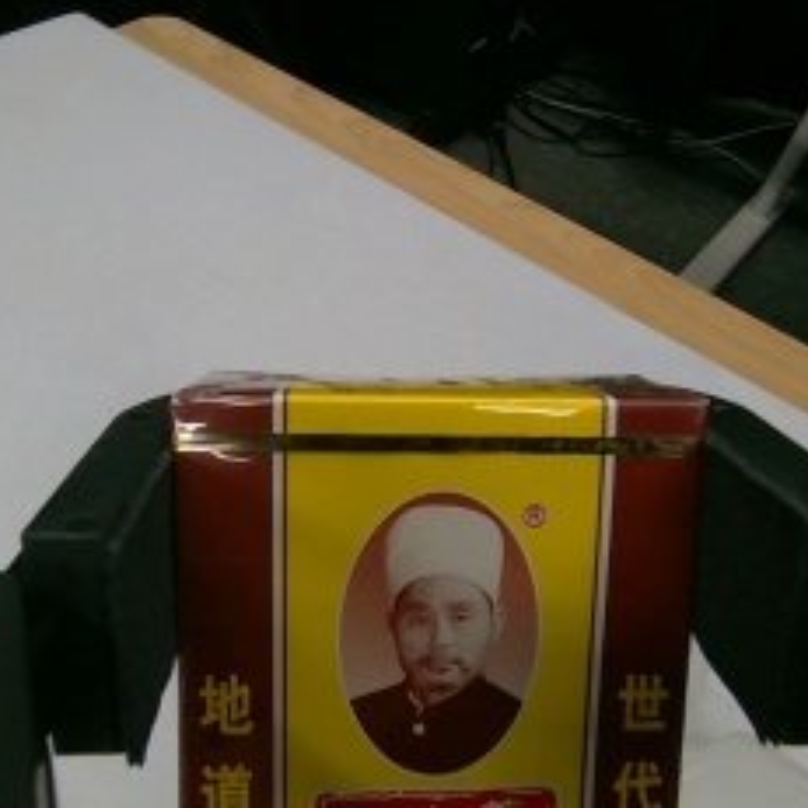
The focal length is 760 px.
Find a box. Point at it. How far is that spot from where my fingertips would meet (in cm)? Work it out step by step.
Where the fingertips would meet: pixel (419, 432), depth ≈ 11.2 cm
Box: pixel (438, 526), depth ≈ 8.3 cm
Ahead = object depth − fingertip depth = 8.3 − 11.2 = -2.9 cm
Right of the fingertips ≈ 0.0 cm
Down from the fingertips ≈ 0.9 cm
Straight-line distance = √(ahead² + right² + down²) = √((-2.9)² + 0.0² + 0.9²) = 3.0 cm
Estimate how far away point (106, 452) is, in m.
0.080
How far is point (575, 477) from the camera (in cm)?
8.2
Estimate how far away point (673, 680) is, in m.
0.085
